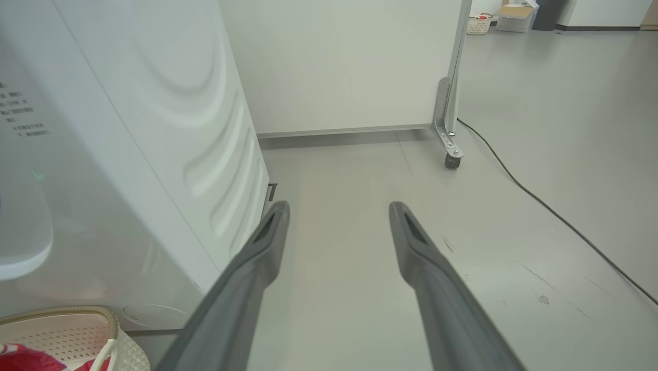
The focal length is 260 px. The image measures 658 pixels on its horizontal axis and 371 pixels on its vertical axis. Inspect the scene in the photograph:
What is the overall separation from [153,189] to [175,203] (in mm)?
43

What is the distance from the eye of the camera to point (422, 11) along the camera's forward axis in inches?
28.94

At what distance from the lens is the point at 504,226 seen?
66.1cm

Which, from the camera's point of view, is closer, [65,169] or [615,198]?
[65,169]

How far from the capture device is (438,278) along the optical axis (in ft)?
0.232

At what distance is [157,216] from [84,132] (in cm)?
11.6

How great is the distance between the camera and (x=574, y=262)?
1.835 feet

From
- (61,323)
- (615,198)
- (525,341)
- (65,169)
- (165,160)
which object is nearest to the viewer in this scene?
(65,169)

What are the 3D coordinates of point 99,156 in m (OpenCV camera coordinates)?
(-0.208, -0.027, 0.227)

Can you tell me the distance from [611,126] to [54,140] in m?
1.650

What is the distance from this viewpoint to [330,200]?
779 millimetres

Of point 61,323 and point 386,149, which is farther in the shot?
point 386,149

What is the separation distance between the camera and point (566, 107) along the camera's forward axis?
3.897ft

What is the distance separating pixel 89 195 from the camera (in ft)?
0.806

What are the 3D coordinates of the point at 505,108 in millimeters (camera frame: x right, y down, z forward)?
(836, -366, 1210)

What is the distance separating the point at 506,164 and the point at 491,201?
222 mm

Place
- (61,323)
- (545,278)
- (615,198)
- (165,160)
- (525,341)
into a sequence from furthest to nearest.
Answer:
(615,198) → (545,278) → (525,341) → (61,323) → (165,160)

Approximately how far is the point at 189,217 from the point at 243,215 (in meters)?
0.214

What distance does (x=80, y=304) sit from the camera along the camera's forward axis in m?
0.383

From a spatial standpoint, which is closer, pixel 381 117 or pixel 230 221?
pixel 230 221

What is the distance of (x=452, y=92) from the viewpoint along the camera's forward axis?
2.874 feet

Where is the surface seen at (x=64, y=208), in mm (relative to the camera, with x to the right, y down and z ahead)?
(-278, 24, 254)

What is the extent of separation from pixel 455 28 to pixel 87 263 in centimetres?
99.3
